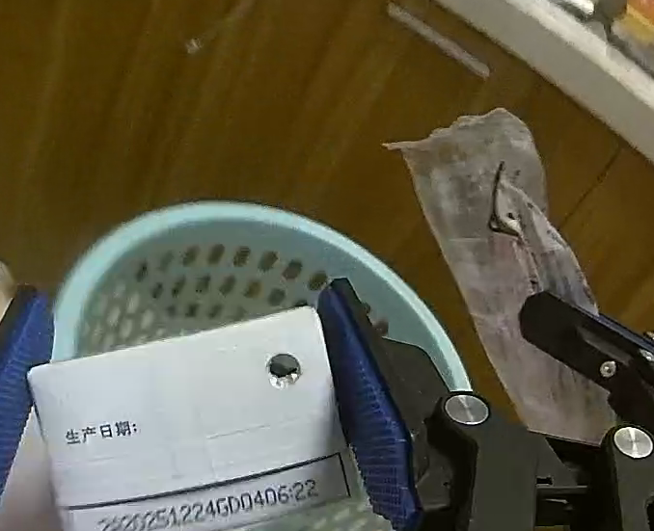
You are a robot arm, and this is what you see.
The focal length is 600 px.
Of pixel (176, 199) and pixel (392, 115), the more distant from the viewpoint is pixel (176, 199).
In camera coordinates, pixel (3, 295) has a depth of 24 centimetres.
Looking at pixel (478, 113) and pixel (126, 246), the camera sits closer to pixel (126, 246).
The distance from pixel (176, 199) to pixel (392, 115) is 42 centimetres.
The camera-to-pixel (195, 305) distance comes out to 45 centimetres.
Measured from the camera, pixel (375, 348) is 10 centimetres away.
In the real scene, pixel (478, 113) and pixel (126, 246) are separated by 47 centimetres, point to point.
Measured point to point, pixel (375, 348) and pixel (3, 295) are 20 centimetres apart.
